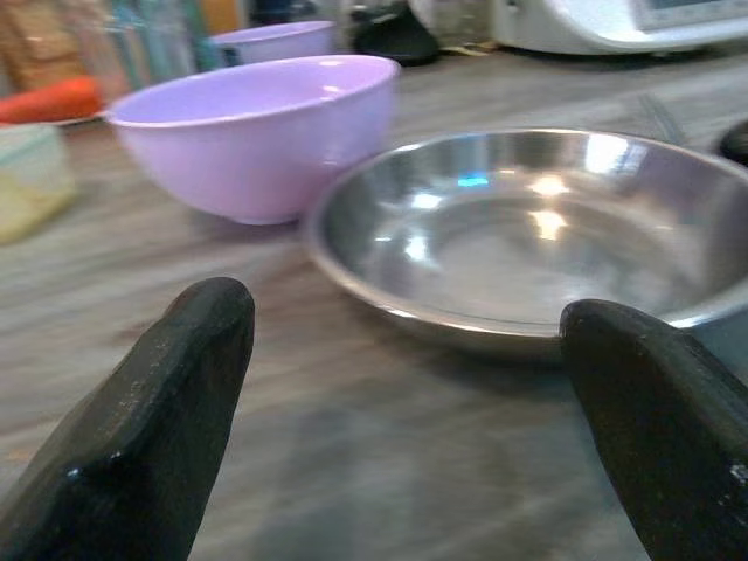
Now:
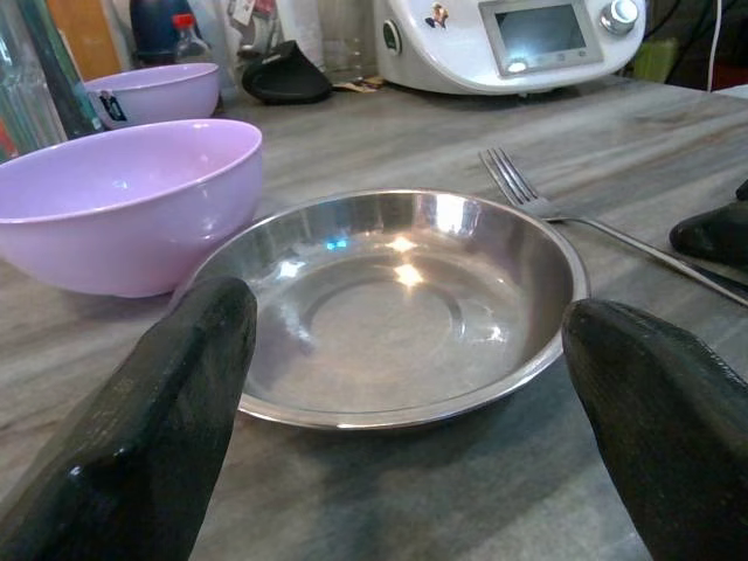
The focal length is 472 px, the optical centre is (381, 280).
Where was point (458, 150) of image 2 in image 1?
[587, 106]
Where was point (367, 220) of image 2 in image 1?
[506, 159]
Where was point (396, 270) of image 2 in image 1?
[535, 213]
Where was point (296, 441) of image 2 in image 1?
[432, 364]
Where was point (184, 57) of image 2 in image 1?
[299, 16]
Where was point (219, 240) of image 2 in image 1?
[345, 167]
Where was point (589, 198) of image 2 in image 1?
out of view
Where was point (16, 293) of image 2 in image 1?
[148, 216]
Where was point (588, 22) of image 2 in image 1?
out of view
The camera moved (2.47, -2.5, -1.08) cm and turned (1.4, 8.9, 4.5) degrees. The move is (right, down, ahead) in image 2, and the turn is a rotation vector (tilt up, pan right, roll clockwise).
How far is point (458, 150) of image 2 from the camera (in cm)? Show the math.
Same point in image 1: (587, 106)
Lens distortion: small
With the camera's turn undone = (587, 106) rotated by (-1.4, -8.9, -4.5) degrees = (491, 115)
Shift in y = 115 - 150 = -35 px
Pixels from centre = 115 - 280 = -165 px
Depth = (focal length * move down - pixels from centre * move ahead) / shift = (472 * (-2.5) - (-165) * (-1.08)) / (-35) = (-1180 - 178.2) / (-35) = -1358.2 / (-35) = 38.8 cm
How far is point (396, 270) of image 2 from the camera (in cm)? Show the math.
Same point in image 1: (535, 213)
Lens distortion: small
With the camera's turn undone = (535, 213) rotated by (-1.4, -8.9, -4.5) degrees = (452, 218)
Shift in x = 452 - 396 = 56 px
Pixels from centre = 452 - 381 = 71 px
Depth = (focal length * move right - pixels from centre * move ahead) / shift = (472 * 2.47 - 71 * (-1.08)) / 56 = (1165.84 - (-76.68)) / 56 = 1242.52 / 56 = 22.2 cm
